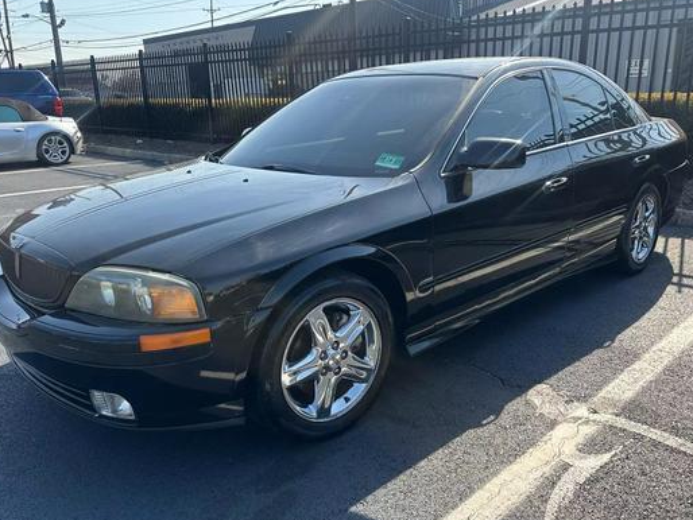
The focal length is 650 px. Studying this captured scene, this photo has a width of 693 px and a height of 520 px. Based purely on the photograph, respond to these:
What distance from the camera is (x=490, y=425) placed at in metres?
3.02

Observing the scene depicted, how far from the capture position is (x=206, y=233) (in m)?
2.64

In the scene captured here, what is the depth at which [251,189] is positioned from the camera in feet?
10.4

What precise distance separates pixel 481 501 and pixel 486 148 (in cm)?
164

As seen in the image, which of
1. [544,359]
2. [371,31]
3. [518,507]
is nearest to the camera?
[518,507]

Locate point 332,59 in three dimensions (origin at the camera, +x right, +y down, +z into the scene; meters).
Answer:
(-0.24, -3.45, 11.36)

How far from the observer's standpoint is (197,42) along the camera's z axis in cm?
4757

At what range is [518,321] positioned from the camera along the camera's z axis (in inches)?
167

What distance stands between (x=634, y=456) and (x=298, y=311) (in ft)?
5.10

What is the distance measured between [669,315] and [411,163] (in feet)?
7.34

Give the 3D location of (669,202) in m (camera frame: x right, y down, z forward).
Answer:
(2.60, -0.46, 5.24)

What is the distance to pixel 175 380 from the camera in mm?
2435

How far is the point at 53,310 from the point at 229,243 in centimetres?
79

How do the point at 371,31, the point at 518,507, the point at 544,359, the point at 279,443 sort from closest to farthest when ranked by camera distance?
the point at 518,507, the point at 279,443, the point at 544,359, the point at 371,31

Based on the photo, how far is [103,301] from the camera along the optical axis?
99.5 inches

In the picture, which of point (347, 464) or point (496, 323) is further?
point (496, 323)

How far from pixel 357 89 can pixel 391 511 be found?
2.60 metres

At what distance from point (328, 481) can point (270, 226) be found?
1.07 metres

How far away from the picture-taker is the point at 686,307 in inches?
173

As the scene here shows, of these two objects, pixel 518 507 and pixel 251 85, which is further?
pixel 251 85

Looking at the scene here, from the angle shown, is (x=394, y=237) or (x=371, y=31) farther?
(x=371, y=31)

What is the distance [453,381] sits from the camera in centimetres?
345

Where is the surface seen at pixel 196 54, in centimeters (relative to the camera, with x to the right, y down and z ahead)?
(-314, -429, 1375)
